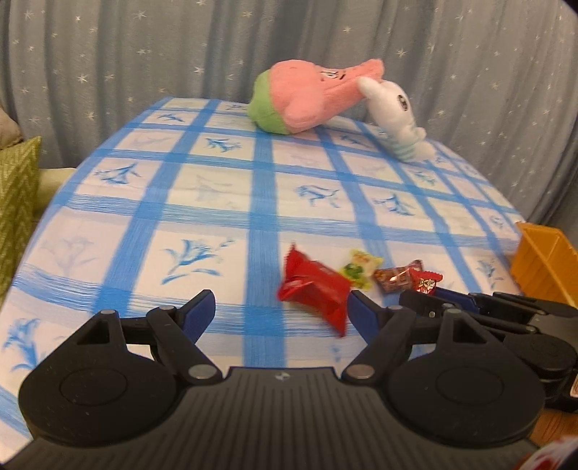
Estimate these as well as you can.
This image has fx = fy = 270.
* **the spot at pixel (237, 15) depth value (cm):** 46.4
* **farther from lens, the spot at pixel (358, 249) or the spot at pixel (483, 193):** spot at pixel (483, 193)
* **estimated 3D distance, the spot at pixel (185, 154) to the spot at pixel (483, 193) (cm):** 56.5
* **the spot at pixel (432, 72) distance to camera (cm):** 58.5
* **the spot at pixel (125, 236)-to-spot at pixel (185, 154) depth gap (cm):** 12.1
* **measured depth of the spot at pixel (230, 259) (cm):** 21.7
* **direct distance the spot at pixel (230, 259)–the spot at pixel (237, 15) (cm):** 56.6
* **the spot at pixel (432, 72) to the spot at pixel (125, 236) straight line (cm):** 81.5
